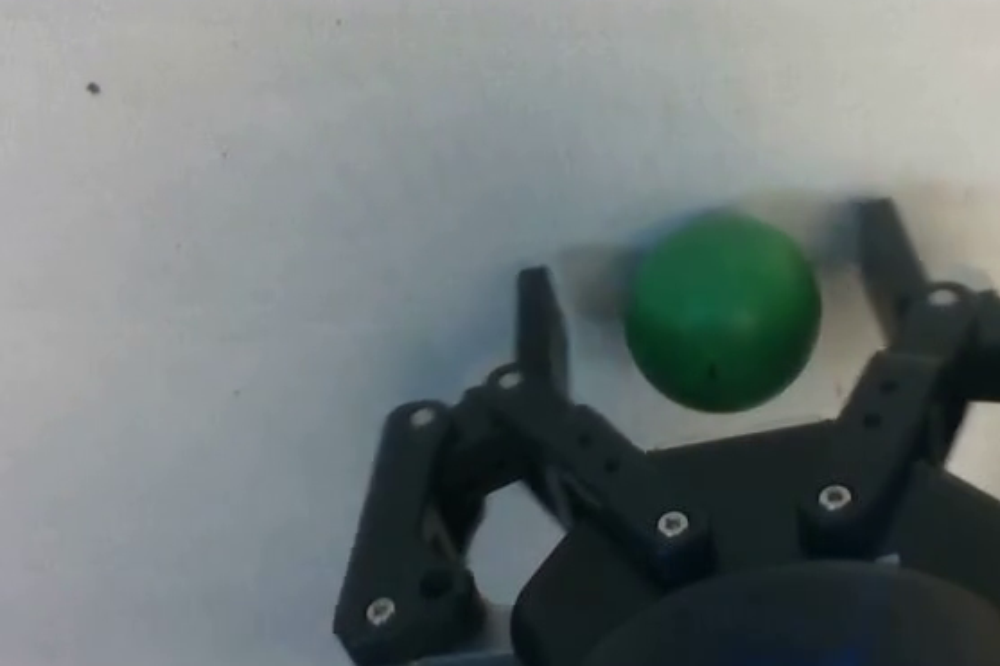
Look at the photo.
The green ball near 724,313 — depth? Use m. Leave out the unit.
0.223

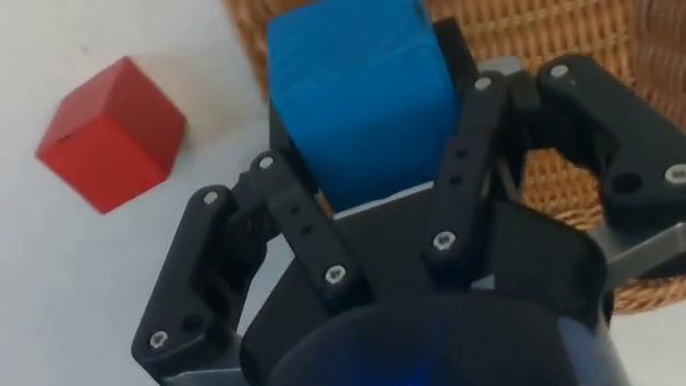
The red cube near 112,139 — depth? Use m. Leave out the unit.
0.371

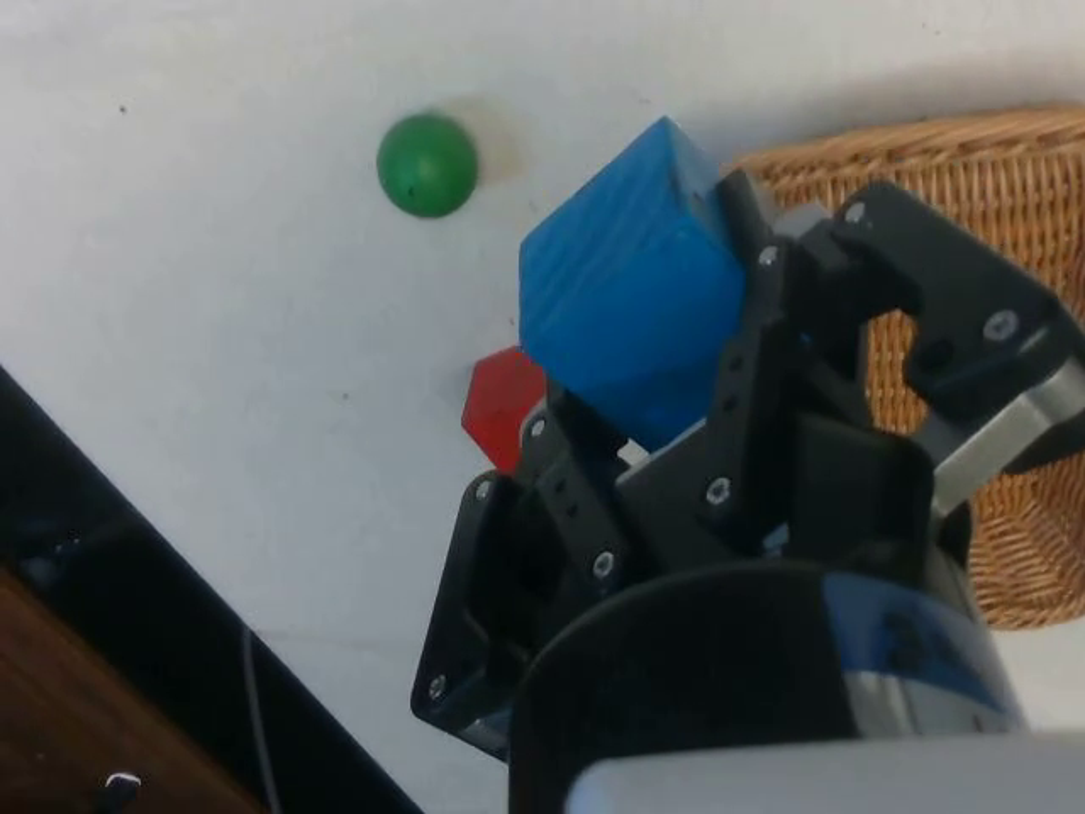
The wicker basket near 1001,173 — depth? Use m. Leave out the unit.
0.426

